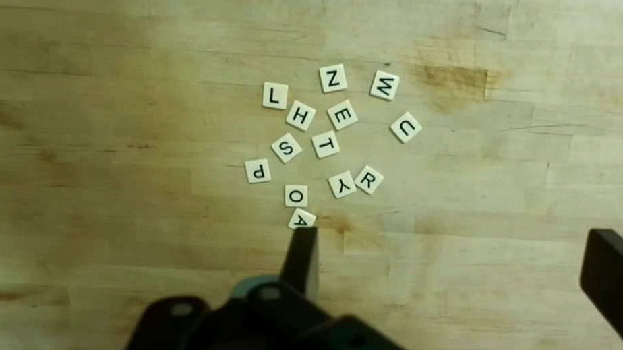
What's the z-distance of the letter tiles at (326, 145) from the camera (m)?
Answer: About 0.400 metres.
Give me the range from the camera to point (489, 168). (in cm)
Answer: It's 39.6 centimetres away.
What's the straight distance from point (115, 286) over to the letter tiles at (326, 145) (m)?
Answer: The distance is about 0.233 metres.
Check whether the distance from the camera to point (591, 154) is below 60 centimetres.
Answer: yes
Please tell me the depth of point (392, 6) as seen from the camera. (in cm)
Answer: 36.9 centimetres or so.
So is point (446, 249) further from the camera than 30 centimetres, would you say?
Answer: yes
